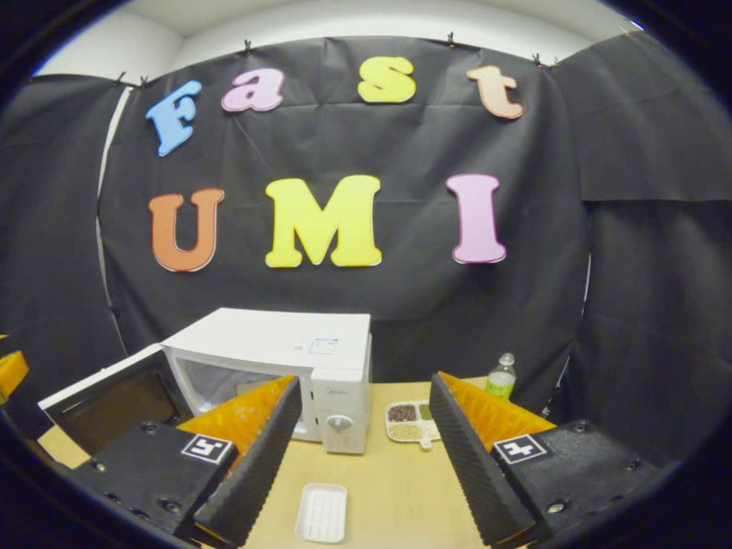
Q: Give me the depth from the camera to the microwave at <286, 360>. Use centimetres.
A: About 44.0 centimeters
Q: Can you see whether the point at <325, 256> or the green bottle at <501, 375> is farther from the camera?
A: The point at <325, 256>
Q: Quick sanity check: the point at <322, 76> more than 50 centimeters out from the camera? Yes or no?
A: Yes
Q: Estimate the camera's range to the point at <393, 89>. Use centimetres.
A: About 70.0 centimeters
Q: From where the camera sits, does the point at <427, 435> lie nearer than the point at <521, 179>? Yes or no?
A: Yes
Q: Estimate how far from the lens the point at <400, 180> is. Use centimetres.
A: About 77.4 centimeters
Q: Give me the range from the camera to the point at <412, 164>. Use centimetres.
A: About 76.0 centimeters
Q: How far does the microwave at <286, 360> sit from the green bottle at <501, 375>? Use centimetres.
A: About 42.5 centimeters
